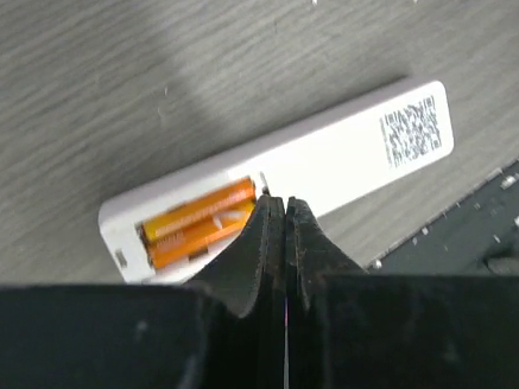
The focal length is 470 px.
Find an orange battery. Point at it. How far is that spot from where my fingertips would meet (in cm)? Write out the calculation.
Where the fingertips would meet: at (284, 209), depth ≈ 14.9 cm
Orange battery: at (200, 209), depth ≈ 17.3 cm
Ahead = object depth - fingertip depth = 17.3 - 14.9 = 2.4 cm
Right of the fingertips ≈ -3.2 cm
Down from the fingertips ≈ 0.3 cm
Total distance = sqrt(ahead^2 + right^2 + down^2) = sqrt(2.4^2 + (-3.2)^2 + 0.3^2) = 4.0 cm
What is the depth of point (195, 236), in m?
0.173
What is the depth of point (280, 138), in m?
0.187
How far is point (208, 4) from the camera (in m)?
0.174
